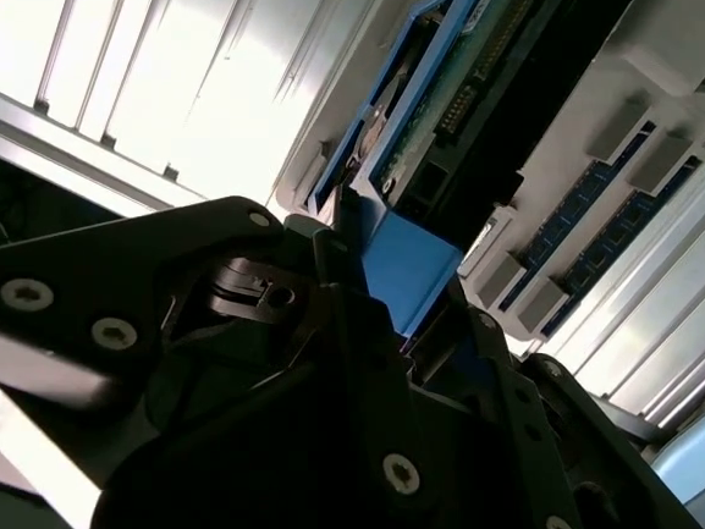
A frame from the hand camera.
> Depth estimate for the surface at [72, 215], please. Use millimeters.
1135 mm
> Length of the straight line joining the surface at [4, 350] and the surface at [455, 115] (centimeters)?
10.3 cm
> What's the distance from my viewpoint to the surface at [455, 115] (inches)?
4.7 in
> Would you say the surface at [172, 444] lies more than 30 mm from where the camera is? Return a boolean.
True
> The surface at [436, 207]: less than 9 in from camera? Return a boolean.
True
